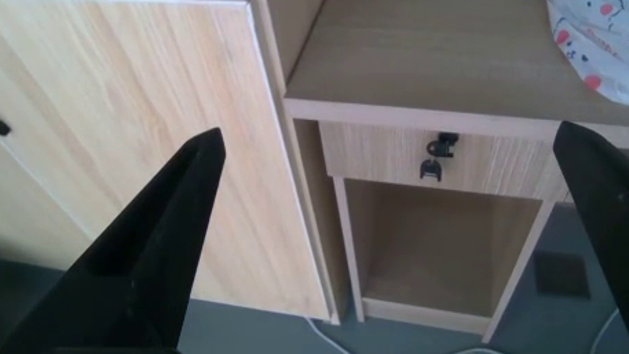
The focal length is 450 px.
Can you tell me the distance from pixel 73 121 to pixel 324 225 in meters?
0.374

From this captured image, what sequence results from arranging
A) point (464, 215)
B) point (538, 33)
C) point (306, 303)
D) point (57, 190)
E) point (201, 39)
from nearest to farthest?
point (201, 39), point (538, 33), point (57, 190), point (306, 303), point (464, 215)

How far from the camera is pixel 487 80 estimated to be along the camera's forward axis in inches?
18.04

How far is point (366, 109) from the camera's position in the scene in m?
0.459

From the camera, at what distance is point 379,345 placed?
3.238 feet

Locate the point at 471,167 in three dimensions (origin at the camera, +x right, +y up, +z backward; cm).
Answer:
(18.2, 1.0, -50.8)

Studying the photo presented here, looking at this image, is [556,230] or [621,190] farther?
[556,230]

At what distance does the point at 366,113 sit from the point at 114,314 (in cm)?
40.1

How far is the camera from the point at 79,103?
21.84 inches

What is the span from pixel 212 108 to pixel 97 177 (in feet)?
0.906

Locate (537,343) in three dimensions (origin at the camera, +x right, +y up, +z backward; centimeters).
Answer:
(48.6, -36.3, -95.8)

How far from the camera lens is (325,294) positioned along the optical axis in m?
0.851

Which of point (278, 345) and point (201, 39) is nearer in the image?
point (201, 39)

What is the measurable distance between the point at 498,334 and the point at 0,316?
1103mm

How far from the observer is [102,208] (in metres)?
0.758

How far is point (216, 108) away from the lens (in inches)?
19.96

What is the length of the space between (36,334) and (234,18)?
0.372 m

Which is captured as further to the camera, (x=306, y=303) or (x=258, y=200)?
(x=306, y=303)

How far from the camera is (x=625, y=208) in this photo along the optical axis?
0.094 m

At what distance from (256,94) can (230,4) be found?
0.104m

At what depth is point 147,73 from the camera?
0.488 m

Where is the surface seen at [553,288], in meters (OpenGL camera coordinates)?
(0.552, -0.257, -1.006)

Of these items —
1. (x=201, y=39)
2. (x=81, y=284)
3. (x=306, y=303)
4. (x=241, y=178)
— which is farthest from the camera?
(x=306, y=303)
